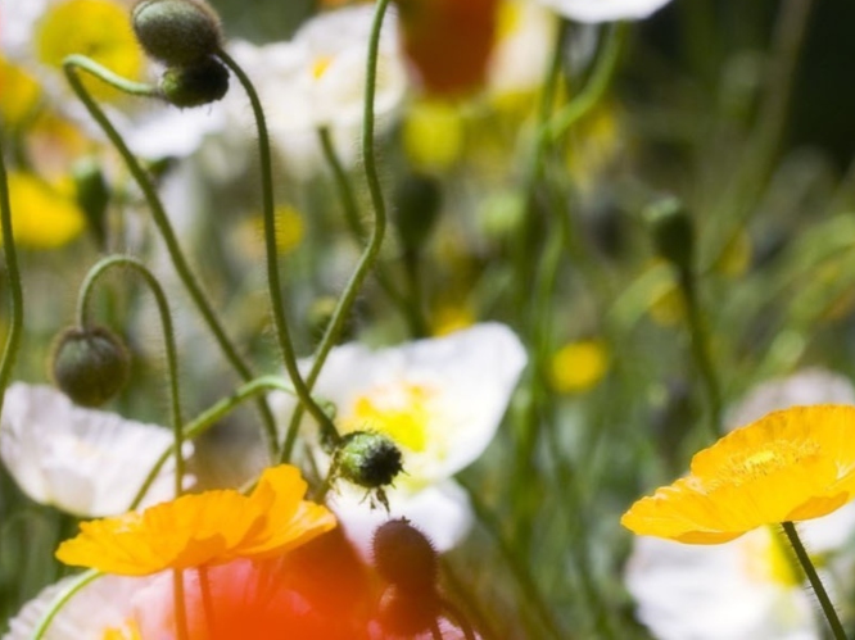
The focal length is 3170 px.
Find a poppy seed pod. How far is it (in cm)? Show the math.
Pixel: (176, 30)
Edges: (132, 14), (221, 44)
Apparent size = sqrt((221 - 132)^2 + (44 - 14)^2) = 94 px
Real size ≈ 2.1 cm
Distance from the camera = focal length * real size / apparent size = 3170 * 2.1 / 94 = 70.8 cm
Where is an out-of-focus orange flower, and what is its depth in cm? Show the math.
Pixel: (202, 529)
Edges: (55, 554), (326, 508)
Apparent size = sqrt((326 - 55)^2 + (554 - 508)^2) = 275 px
Real size ≈ 5.4 cm
Distance from the camera = focal length * real size / apparent size = 3170 * 5.4 / 275 = 62.2 cm
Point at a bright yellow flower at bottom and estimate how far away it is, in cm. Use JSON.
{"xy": [772, 475], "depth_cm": 64.9}
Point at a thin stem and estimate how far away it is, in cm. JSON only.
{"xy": [370, 160], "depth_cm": 68.0}
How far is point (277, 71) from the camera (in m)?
0.870
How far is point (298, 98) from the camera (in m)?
0.865
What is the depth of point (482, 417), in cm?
76.5
